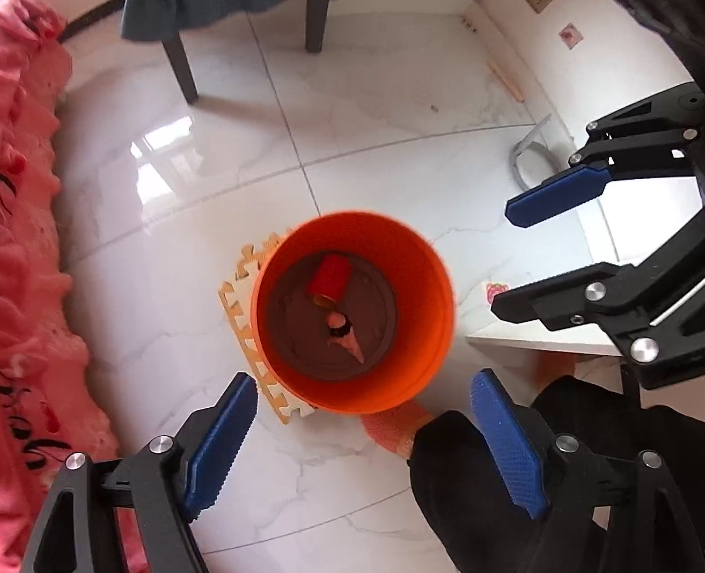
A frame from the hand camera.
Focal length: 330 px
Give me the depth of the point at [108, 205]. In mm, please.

Looks like 594 mm.

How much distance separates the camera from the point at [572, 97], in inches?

About 25.5 in.

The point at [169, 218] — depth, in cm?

61.9 cm.

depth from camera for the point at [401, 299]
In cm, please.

The camera is 54.0 cm from the point at [401, 299].

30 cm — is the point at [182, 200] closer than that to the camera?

no

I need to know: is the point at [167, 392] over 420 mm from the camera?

yes

